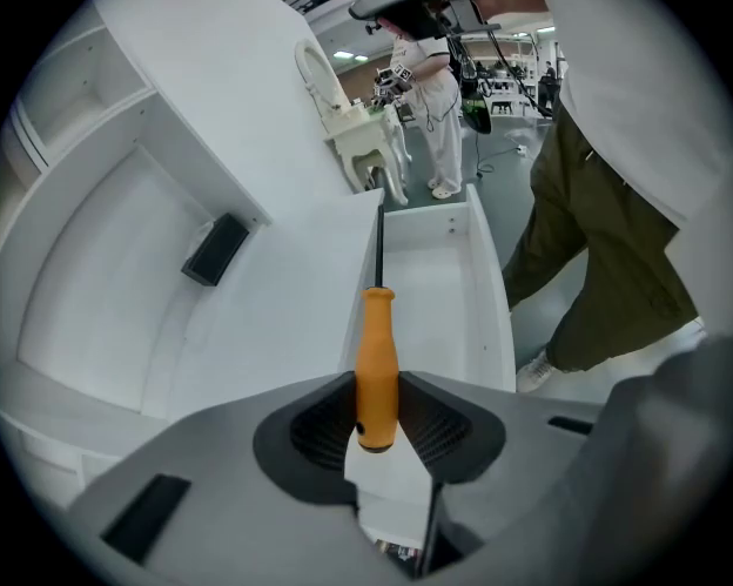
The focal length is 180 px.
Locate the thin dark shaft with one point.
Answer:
[380, 242]

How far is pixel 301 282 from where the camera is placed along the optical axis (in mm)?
295

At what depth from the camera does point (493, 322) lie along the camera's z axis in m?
0.19

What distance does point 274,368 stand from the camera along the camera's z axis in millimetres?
231

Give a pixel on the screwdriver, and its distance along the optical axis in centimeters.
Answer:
[375,359], 10.5 centimeters

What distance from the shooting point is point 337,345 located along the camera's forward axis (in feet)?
0.70

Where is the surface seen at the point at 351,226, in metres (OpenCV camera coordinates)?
(-0.028, -0.127, 0.322)

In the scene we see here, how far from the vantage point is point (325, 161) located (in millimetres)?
1090

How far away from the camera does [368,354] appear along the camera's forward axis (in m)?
0.11

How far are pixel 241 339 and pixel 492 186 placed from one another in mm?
2095

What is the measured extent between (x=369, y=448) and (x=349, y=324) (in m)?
0.14

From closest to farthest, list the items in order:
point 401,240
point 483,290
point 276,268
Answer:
point 483,290
point 276,268
point 401,240

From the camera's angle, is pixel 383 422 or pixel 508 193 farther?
pixel 508 193

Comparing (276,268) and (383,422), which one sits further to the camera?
(276,268)

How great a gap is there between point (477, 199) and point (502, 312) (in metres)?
0.22

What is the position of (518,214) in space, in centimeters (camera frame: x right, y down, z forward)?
(125.3, -64.6, 110.5)

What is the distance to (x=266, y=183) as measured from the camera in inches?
26.53

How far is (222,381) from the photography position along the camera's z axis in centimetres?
25.6

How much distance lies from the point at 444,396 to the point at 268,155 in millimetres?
1047
